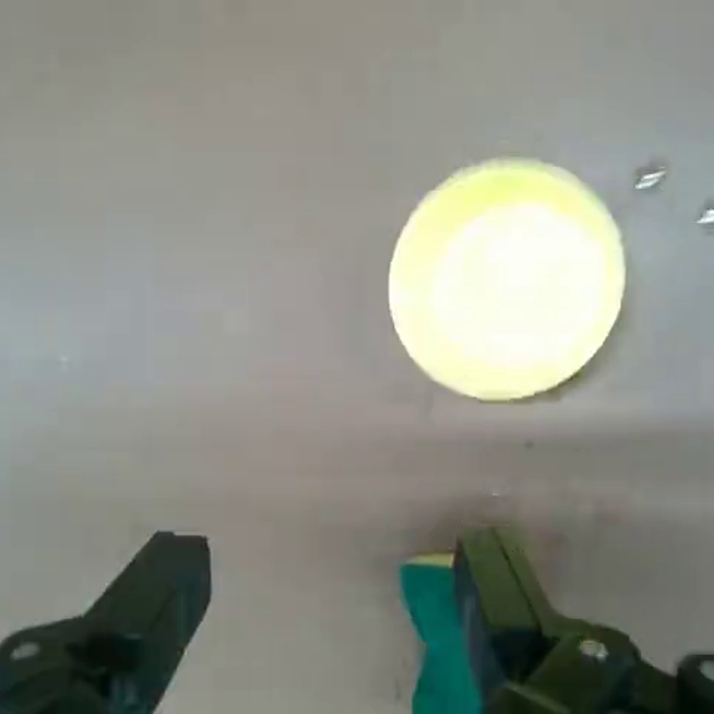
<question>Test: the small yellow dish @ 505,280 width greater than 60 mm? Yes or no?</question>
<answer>Yes</answer>
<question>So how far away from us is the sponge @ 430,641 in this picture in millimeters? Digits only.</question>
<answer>330</answer>
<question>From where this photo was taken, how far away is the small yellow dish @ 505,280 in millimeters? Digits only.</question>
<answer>332</answer>
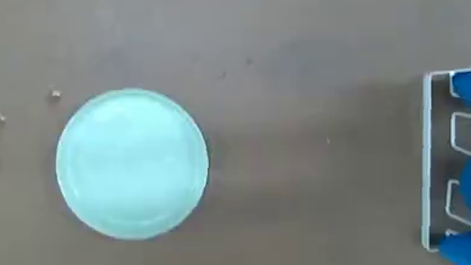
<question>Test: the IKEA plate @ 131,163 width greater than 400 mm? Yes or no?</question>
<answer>No</answer>
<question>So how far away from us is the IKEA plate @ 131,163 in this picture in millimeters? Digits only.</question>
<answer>586</answer>
